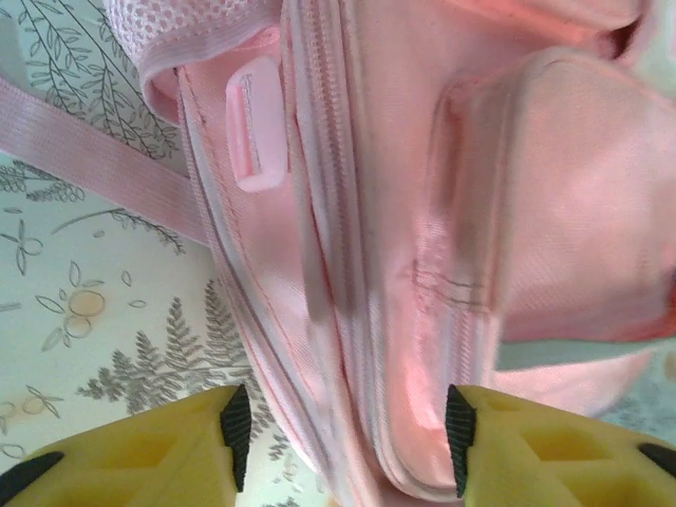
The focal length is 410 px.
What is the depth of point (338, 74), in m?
0.104
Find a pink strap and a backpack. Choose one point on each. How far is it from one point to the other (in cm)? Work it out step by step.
Pink strap: at (40, 134), depth ≈ 16.3 cm
Backpack: at (428, 190), depth ≈ 12.9 cm
Offset in the image plane ≈ 15.0 cm
Depth offset = 16.3 − 12.9 = 3.4 cm
Total distance = √(offset in the image plane² + depth offset²) = √(15.0² + 3.4²) = 15.4 cm
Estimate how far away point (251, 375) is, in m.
0.213
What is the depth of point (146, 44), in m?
0.129
